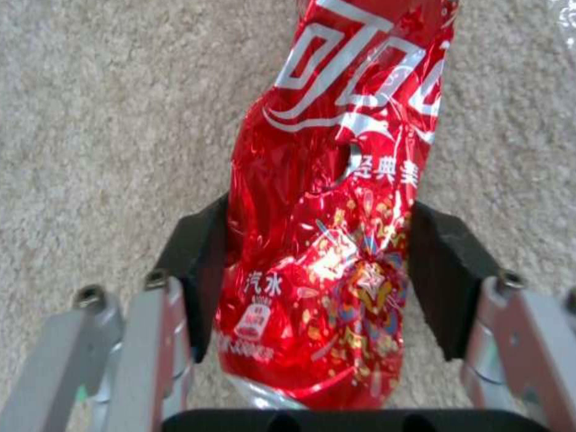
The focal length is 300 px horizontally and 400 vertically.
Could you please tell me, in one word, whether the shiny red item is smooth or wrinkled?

Wrinkled

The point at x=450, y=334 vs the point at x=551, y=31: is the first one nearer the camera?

yes

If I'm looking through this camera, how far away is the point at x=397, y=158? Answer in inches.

4.1 in

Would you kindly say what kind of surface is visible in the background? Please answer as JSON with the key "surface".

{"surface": "carpet"}

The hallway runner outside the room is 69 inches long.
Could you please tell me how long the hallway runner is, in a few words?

69 inches long

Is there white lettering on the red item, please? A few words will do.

Yes, there is.

